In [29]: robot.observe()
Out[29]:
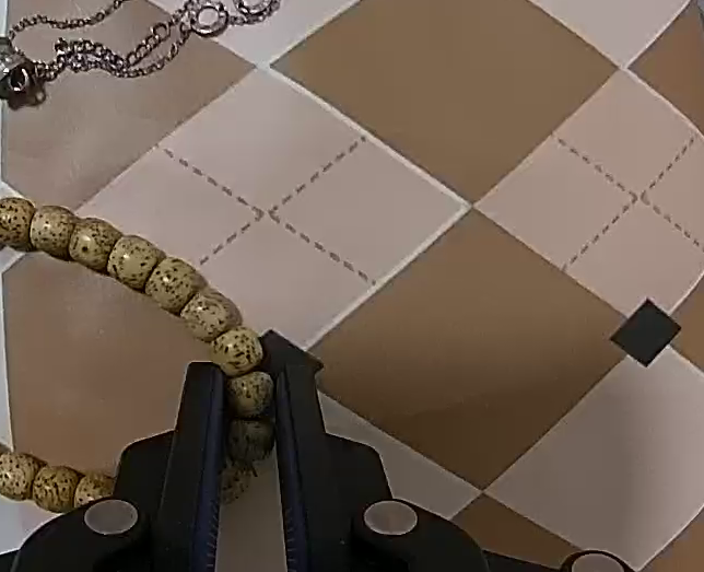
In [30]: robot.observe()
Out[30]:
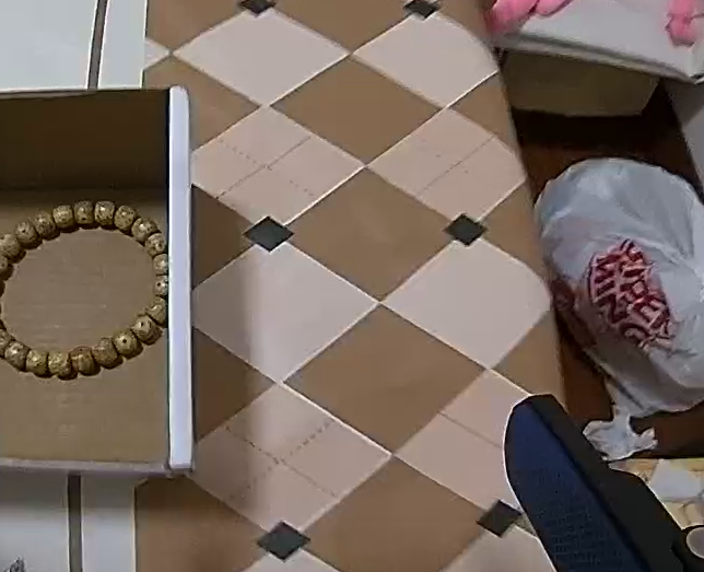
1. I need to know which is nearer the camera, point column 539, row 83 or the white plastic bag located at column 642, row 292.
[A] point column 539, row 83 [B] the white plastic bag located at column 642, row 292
B
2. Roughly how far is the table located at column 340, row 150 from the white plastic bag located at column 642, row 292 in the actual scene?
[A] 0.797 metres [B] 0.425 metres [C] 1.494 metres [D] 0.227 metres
B
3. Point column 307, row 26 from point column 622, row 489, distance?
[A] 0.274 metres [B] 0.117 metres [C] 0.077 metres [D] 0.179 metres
A
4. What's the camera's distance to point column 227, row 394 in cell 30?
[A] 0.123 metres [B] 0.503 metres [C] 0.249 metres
C
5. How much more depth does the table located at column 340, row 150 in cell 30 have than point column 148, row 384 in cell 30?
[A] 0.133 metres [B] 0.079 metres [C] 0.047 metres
C
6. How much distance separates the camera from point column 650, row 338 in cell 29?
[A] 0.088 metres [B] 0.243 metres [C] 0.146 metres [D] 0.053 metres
C
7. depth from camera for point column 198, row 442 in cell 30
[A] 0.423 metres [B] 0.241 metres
B
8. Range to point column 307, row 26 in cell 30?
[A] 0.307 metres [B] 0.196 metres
A
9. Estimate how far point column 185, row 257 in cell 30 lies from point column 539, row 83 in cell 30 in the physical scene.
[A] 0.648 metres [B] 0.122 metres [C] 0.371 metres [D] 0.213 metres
A
